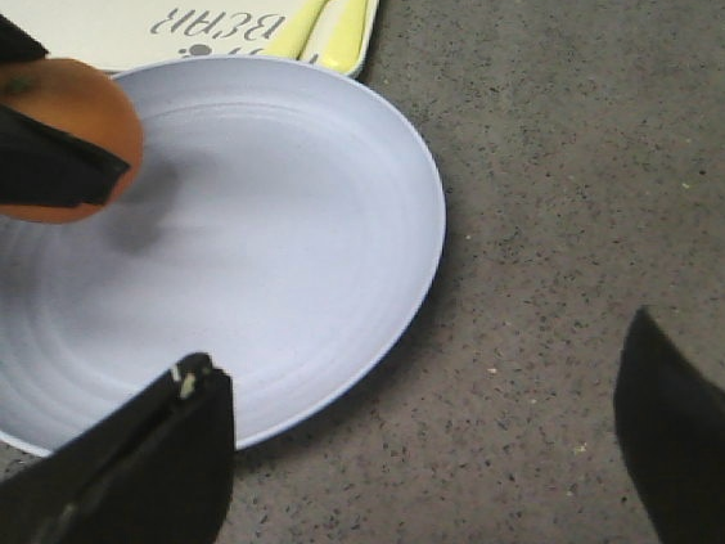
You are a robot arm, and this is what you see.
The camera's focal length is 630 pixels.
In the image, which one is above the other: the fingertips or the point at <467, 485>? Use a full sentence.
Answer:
The fingertips appear above the point at <467, 485> in the image.
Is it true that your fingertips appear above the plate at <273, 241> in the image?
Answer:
No.
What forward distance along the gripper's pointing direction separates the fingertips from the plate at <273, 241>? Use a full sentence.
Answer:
The approach-axis offset between the TCP and the plate at <273, 241> is 7.4 inches.
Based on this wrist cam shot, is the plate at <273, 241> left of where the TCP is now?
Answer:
yes
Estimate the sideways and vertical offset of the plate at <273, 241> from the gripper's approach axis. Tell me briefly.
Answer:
Go 2.8 inches to the left and 1.9 inches down.
